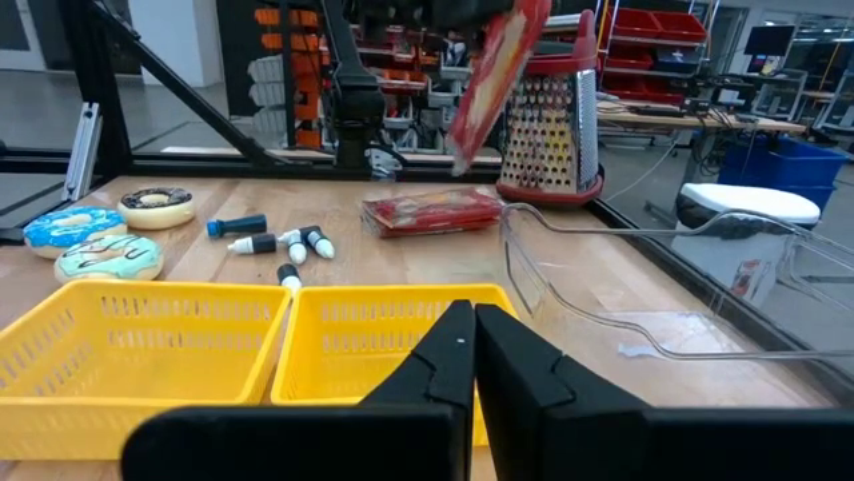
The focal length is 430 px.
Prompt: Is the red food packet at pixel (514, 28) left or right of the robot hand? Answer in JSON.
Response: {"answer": "right"}

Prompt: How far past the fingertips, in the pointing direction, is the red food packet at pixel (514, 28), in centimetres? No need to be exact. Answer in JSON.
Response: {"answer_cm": 34}

